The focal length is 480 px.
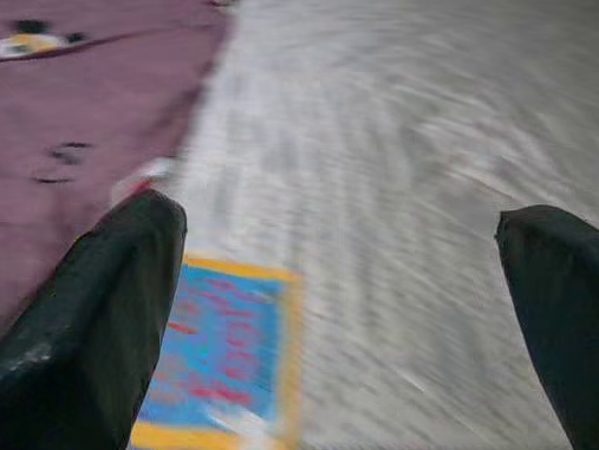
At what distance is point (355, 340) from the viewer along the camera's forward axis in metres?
0.40

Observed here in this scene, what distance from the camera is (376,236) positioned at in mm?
493

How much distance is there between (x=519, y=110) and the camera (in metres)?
0.75

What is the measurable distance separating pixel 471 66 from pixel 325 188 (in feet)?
1.63

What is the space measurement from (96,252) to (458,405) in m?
0.36

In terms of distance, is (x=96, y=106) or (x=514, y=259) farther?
(x=96, y=106)

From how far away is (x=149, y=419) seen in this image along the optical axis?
0.32 metres

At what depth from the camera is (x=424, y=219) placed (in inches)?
20.63

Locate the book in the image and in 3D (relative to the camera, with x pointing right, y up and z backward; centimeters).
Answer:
(226, 373), at (-5.2, -10.6, -35.1)

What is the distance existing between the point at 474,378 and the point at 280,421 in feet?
0.52

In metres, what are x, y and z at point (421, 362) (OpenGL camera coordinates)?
(0.098, -0.109, -0.390)

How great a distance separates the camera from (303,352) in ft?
1.26

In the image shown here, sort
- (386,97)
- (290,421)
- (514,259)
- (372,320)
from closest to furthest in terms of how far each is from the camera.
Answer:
1. (514,259)
2. (290,421)
3. (372,320)
4. (386,97)

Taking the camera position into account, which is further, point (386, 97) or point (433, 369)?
point (386, 97)

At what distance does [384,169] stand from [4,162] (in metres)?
0.41

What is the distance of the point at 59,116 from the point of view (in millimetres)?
556

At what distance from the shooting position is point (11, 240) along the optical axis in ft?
1.23

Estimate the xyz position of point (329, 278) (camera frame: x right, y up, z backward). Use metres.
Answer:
(0.027, -0.048, -0.444)
